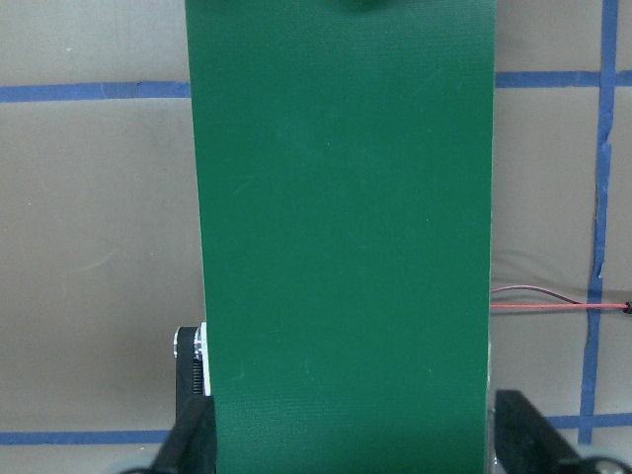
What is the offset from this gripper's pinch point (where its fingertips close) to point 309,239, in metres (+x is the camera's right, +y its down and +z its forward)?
(-0.016, -0.056, 0.074)

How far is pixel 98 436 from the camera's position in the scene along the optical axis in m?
0.327

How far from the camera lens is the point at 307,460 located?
9.93 inches

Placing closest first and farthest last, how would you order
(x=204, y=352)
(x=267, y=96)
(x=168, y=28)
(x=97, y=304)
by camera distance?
(x=267, y=96)
(x=204, y=352)
(x=168, y=28)
(x=97, y=304)

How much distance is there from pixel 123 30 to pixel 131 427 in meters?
0.269

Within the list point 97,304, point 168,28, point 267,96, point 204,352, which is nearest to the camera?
point 267,96

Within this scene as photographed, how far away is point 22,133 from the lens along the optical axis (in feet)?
0.975

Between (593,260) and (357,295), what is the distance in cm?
18.1

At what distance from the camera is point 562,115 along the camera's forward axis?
296mm

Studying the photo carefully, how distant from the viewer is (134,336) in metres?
0.317

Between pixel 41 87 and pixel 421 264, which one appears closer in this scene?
pixel 421 264

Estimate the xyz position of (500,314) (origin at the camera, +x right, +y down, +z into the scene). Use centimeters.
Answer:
(12.5, 5.3, 31.5)

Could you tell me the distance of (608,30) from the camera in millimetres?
288

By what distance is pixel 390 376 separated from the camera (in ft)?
0.803

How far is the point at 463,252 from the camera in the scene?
0.234m

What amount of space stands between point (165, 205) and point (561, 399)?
12.04 inches

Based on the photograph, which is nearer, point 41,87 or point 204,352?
point 204,352

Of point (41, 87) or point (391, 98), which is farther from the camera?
point (41, 87)

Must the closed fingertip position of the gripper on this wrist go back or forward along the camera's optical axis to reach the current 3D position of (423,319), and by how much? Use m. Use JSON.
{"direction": "forward", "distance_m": 0.080}

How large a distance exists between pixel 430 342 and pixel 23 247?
0.270 meters

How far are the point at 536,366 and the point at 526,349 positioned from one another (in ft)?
0.050

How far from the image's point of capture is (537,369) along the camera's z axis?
32.1cm

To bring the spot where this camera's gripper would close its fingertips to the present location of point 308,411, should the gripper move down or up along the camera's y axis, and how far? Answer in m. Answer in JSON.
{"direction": "down", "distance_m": 0.036}

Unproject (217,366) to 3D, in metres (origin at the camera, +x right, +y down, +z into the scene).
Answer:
(-0.053, 0.069, 0.242)

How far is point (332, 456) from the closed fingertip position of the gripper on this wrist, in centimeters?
11.1

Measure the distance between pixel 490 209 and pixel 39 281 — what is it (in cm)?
29.0

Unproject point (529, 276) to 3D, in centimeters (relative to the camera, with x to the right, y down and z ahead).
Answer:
(14.3, 2.6, 31.1)
